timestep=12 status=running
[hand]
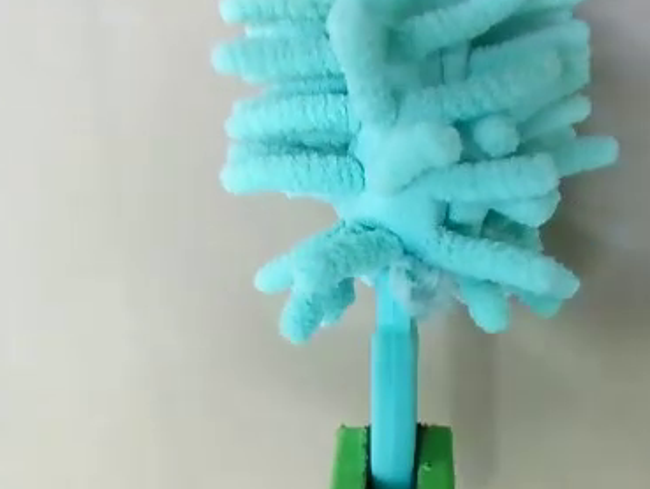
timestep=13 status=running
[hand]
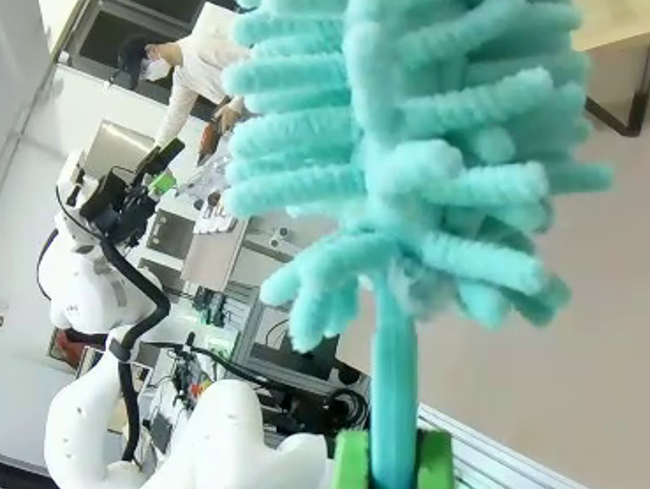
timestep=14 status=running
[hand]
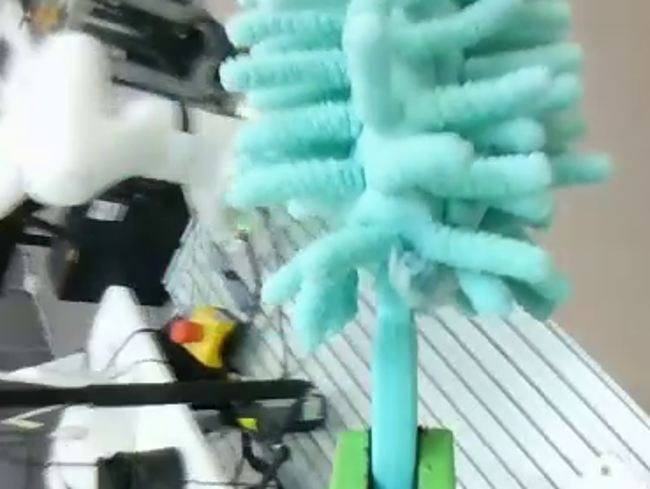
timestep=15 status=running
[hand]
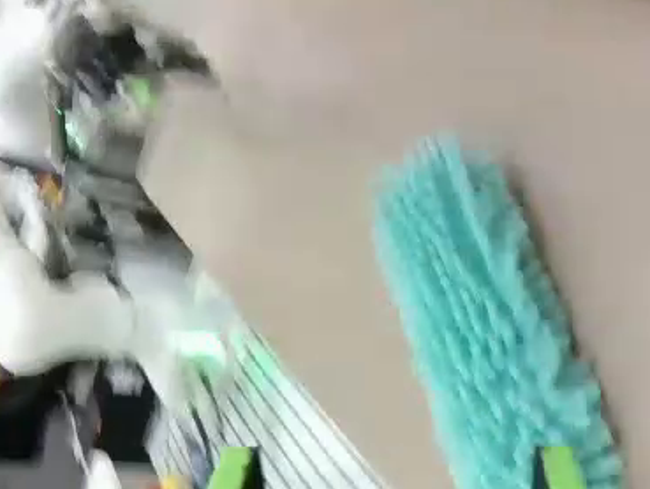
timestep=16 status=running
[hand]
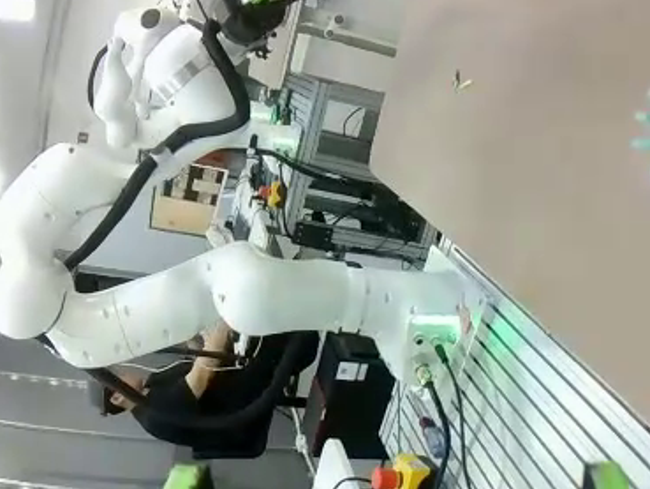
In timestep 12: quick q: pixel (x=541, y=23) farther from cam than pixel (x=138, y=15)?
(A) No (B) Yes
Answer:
(A)
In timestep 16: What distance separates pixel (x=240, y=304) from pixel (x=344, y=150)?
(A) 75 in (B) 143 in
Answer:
(A)
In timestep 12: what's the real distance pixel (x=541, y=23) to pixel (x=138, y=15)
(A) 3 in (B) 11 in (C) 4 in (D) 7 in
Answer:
(D)
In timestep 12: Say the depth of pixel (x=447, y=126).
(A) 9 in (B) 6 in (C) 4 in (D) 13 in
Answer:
(C)
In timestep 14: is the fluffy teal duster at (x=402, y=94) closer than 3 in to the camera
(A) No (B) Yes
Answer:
(A)
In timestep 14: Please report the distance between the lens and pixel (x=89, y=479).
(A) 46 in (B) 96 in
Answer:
(A)
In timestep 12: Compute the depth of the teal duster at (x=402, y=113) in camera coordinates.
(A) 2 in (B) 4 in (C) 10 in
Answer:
(B)
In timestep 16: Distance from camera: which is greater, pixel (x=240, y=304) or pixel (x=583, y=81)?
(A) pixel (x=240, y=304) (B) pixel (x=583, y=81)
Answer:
(A)
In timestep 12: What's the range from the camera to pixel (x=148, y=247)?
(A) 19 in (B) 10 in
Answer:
(B)
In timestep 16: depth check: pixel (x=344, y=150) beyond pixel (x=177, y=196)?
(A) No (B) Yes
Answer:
(A)
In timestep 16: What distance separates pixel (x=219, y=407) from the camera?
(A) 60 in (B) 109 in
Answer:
(B)
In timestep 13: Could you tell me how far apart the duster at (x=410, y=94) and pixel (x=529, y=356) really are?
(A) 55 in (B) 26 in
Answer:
(B)
